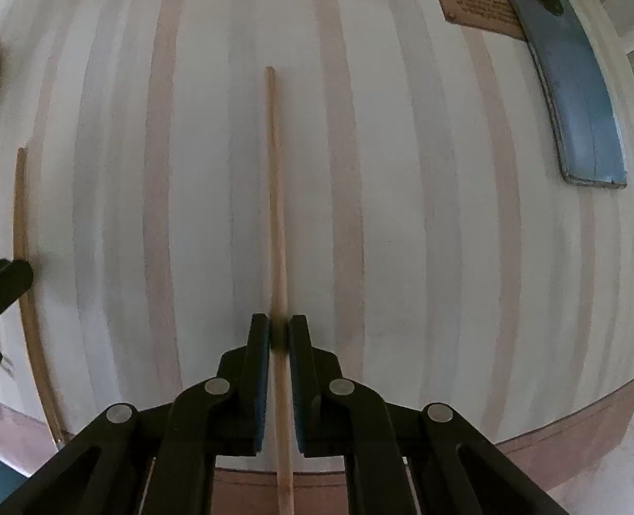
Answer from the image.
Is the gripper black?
Yes, the gripper is black.
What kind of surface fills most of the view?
A pale striped cloth
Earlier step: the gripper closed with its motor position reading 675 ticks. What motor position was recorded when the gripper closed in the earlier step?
The recorded motor position was 675 ticks.
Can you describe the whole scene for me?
A black two-fingered gripper reaches in from the bottom of the view, with a thin wooden stick between its fingertips. Another thin stick is at the left with a dark object touching or overlapping it, and a blue-grey flat object sits at the upper right next to a brown piece. Behind them is a light surface with soft vertical stripes and a reddish-brown border.
What distance is there between the point at 494,282 and the striped table at 409,150 in centimeters?
8.6 centimetres.
